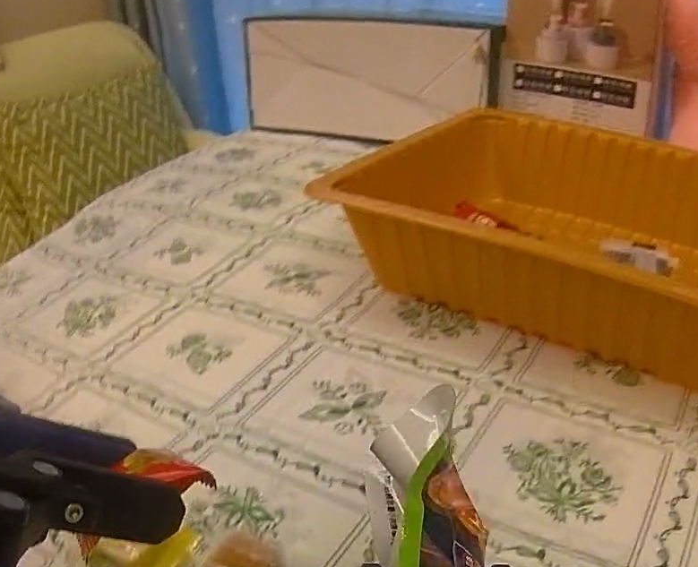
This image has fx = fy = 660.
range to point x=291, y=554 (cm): 23.7
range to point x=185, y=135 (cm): 139.2
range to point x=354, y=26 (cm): 61.6
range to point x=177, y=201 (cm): 55.6
